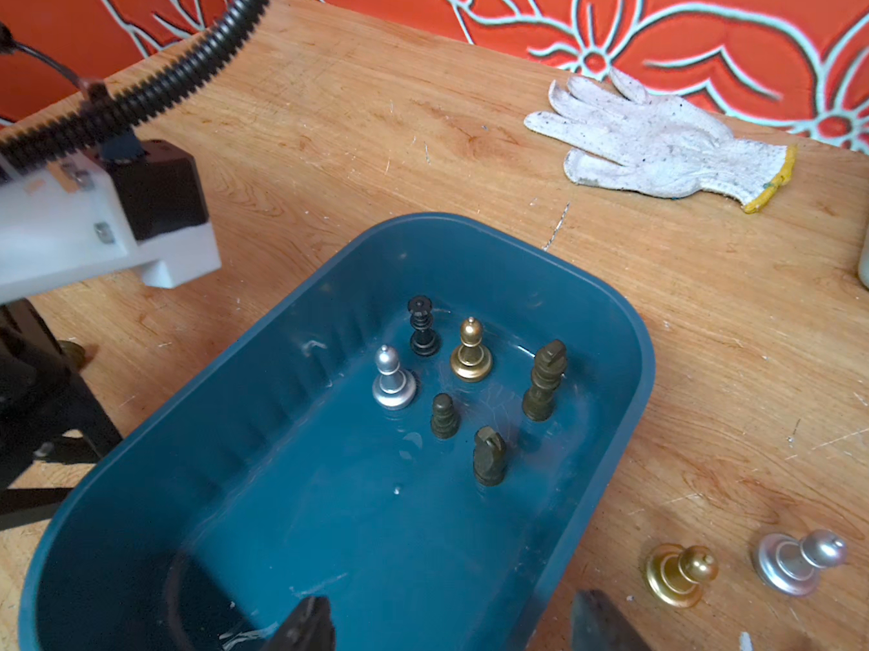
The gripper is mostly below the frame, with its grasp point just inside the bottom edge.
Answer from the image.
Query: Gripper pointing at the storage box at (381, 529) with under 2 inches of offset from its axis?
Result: Nope.
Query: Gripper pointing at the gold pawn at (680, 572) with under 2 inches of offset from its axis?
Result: Nope.
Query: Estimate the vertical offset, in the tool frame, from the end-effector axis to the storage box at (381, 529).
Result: 8 centimetres down.
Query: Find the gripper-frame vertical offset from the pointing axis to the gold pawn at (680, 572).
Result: 6 centimetres down.
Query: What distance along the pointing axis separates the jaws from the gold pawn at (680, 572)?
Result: About 6 centimetres.
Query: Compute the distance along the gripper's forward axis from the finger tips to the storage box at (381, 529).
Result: About 10 centimetres.
